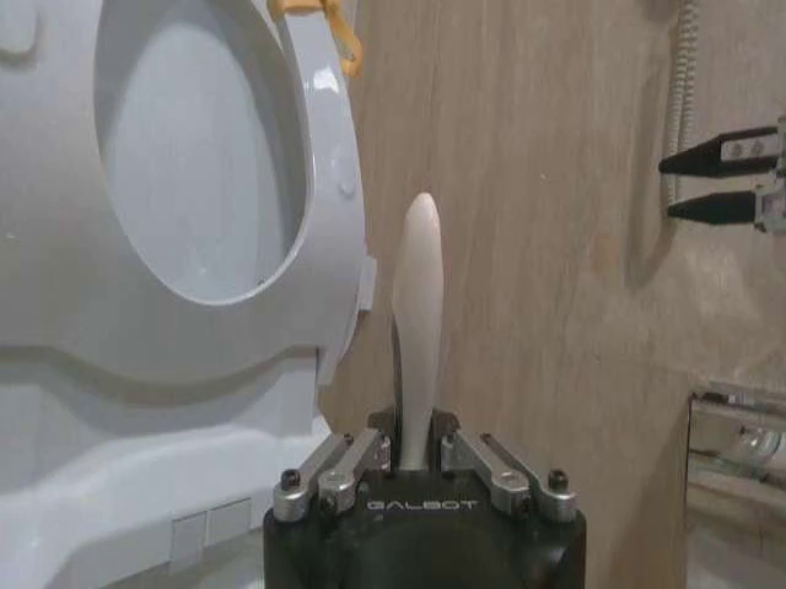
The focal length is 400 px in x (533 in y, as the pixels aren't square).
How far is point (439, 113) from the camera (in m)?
0.829
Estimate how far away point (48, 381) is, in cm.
30.4
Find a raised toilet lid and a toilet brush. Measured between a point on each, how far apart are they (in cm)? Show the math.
Raised toilet lid: at (322, 158), depth ≈ 46.2 cm
Toilet brush: at (416, 322), depth ≈ 17.5 cm
Difference in the image plane ≈ 16.0 cm
Depth difference = 46.2 − 17.5 = 28.7 cm
Straight-line distance = √(difference in the image plane² + depth difference²) = √(16.0² + 28.7²) = 32.9 cm
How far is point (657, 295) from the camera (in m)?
0.565
